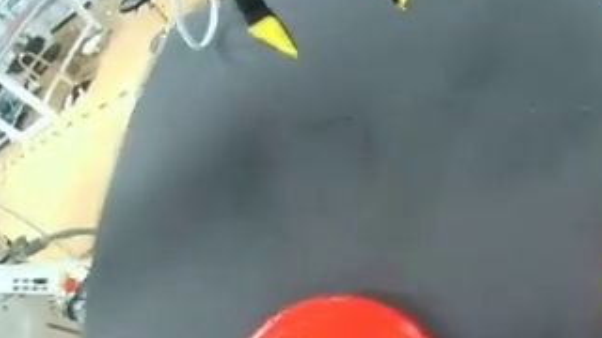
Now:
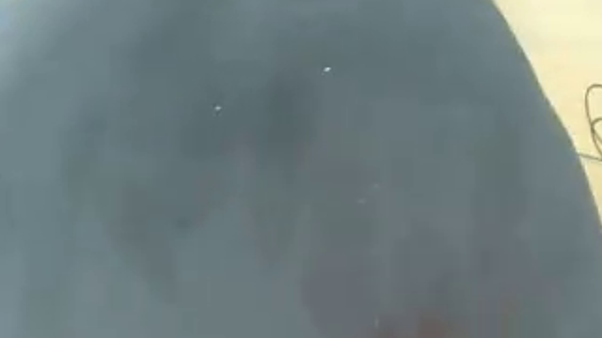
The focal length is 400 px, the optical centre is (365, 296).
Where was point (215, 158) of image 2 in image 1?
[535, 145]
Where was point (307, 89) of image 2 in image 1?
[581, 118]
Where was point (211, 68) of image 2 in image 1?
[522, 93]
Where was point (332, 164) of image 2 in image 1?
[599, 161]
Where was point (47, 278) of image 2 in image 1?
[411, 189]
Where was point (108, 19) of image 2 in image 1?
[424, 38]
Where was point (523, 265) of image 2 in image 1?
out of view
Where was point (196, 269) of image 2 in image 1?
[530, 200]
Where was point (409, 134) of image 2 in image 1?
out of view
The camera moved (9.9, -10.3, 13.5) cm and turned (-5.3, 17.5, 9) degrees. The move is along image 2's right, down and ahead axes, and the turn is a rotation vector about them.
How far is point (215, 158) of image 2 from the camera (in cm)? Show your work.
Match in image 1: (535, 145)
Lens distortion: too large to triangulate
Depth ≈ 17.5 cm
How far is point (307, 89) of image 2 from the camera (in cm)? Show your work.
Match in image 1: (581, 118)
Lens distortion: too large to triangulate
Depth ≈ 18.0 cm
